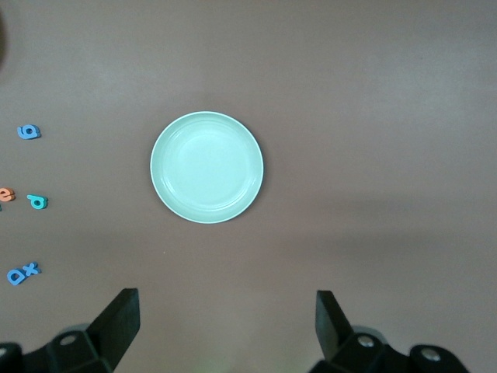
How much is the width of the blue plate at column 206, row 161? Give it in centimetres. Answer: I'd say 19.7 cm.
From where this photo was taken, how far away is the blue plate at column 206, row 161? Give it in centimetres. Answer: Looks like 54.8 cm.
